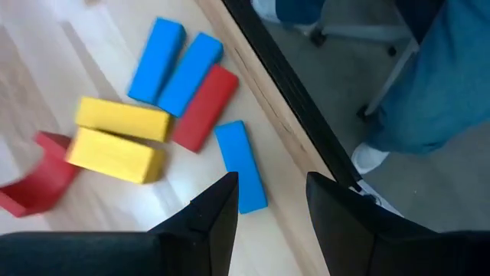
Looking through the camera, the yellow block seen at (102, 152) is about 7.4 inches away.
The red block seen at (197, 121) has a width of 1.0 inches.
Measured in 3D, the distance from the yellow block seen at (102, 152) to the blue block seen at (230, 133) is 3.9 inches.
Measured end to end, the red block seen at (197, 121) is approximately 2.9 inches.
